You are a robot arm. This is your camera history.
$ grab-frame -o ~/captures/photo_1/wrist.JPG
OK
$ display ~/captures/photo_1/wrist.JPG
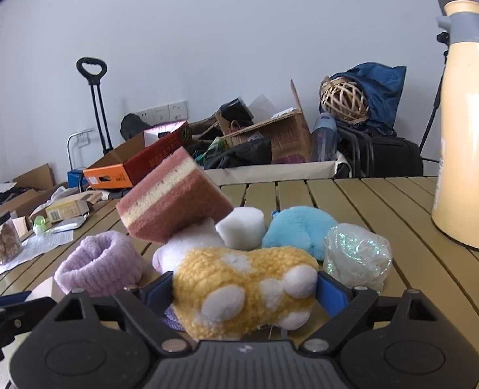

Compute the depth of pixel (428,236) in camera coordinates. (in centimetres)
23 centimeters
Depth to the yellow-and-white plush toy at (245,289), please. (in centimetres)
11 centimeters
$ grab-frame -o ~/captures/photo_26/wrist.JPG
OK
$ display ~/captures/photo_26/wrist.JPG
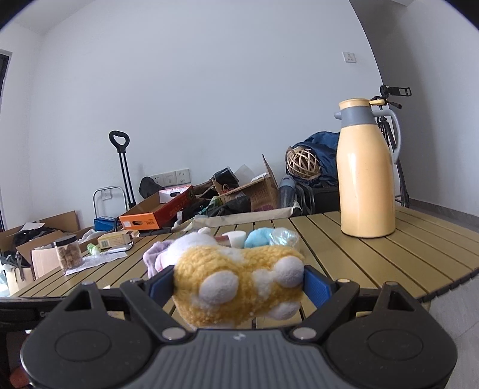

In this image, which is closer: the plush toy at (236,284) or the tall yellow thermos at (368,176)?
The plush toy
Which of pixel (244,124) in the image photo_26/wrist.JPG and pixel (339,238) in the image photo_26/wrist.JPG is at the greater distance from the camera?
Pixel (244,124) in the image photo_26/wrist.JPG
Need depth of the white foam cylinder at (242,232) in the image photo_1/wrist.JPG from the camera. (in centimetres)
27 centimeters
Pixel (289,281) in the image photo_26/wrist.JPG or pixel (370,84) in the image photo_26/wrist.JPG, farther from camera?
Pixel (370,84) in the image photo_26/wrist.JPG
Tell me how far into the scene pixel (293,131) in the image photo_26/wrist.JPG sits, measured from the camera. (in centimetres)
125 centimeters
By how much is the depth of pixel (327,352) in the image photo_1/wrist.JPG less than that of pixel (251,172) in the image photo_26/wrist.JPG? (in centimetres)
115 centimeters
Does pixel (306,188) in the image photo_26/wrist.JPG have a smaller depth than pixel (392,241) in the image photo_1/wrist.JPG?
No
